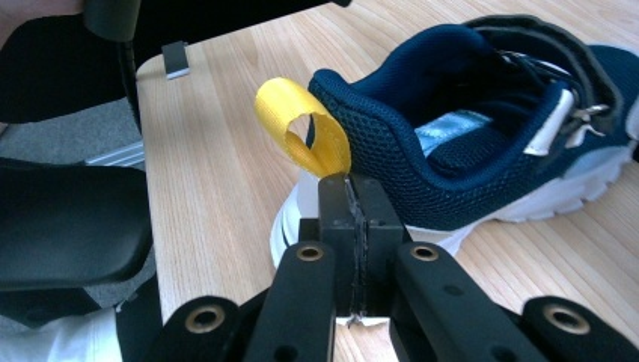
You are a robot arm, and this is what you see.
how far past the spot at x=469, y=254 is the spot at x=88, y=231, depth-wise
Roughly 5.1 cm.
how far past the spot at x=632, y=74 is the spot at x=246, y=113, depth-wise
Roughly 8.3 cm.
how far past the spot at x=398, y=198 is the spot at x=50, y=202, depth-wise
Roughly 12.8 cm.
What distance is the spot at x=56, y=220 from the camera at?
Somewhere near 22.4 cm.
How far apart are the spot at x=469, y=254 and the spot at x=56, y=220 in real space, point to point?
Best guess: 26.5 cm.
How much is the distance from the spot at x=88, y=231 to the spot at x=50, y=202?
4.1 cm
